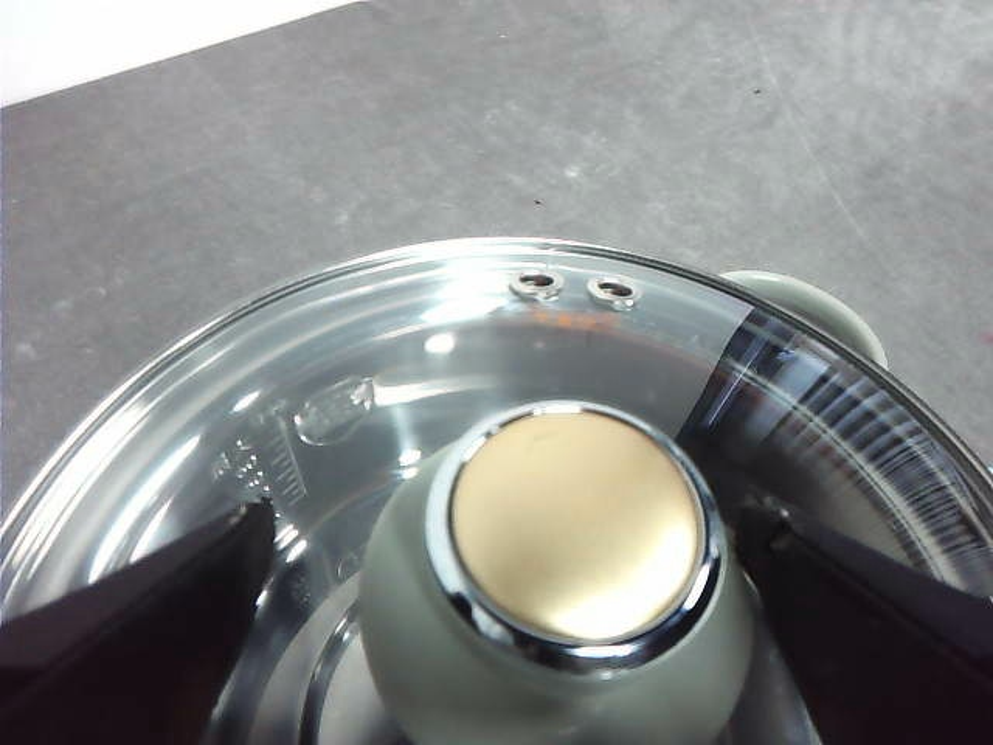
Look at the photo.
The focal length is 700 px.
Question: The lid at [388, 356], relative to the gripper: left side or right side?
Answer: Left for the lid at [388, 356].

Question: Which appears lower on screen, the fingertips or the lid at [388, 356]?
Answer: The fingertips are lower in the picture.

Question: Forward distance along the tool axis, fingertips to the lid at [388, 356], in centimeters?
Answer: That'd be 7.4 cm.

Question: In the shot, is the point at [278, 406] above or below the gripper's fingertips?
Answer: The point at [278, 406] appears above the gripper's fingertips in the shot.

